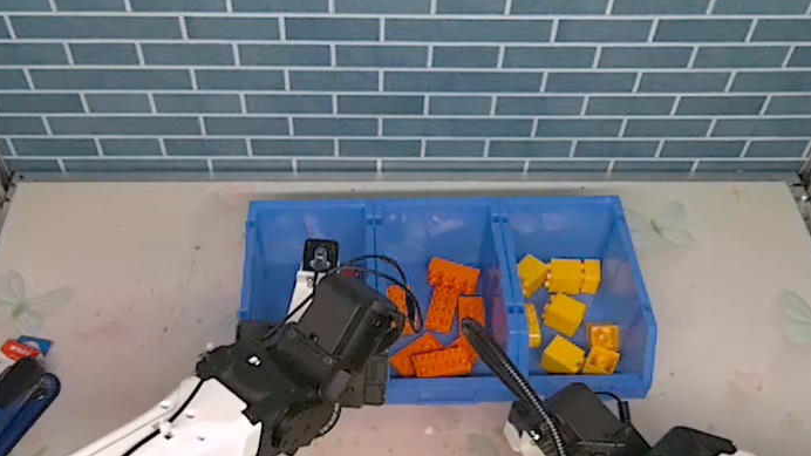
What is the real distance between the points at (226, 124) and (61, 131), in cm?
23.6
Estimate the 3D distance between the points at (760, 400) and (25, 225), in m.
0.979
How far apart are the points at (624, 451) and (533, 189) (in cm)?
65.4
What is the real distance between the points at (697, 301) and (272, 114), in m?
0.626
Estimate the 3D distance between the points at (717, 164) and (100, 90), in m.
0.893
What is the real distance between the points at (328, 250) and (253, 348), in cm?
15.6
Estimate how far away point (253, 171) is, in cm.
128.5
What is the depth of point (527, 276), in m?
1.097
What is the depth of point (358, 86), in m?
1.155
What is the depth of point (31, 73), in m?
1.144
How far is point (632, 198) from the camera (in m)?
1.227
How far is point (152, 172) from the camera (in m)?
1.280
